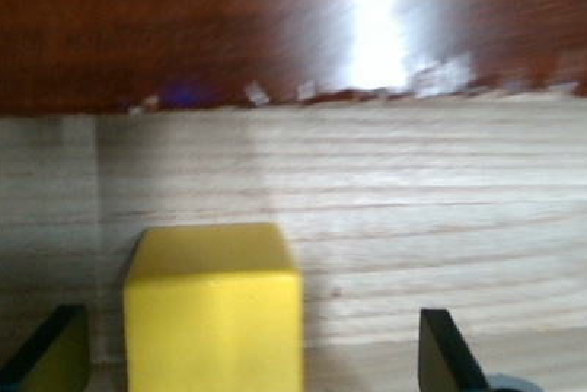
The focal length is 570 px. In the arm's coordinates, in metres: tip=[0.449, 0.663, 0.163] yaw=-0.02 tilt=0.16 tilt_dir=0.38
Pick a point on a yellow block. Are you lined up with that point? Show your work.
Yellow block: at (214, 332)
Going straight down, the gripper lands at: (259, 322)
Gap right in the image ~ -0.013 m
Gap up in the image ~ 0.002 m
Image right, in the arm's axes = (cos(yaw), sin(yaw)) = (cos(-0.02), sin(-0.02)) = (1.000, -0.020)
Image up, in the arm's axes = (-sin(yaw), cos(yaw)) = (0.020, 1.000)
Move = gap right * image right + gap up * image up = -0.013 * (1.000, -0.020) + 0.002 * (0.020, 1.000) = (-0.013, 0.002) m
Goal = tip + move = (0.449, 0.663) + (-0.013, 0.002) = (0.436, 0.665) m
Distance to move = sqrt((-0.013)**2 + 0.002**2) = 0.013 m
Lined up (within 0.02 m)? 0.013 < 0.02, so yes
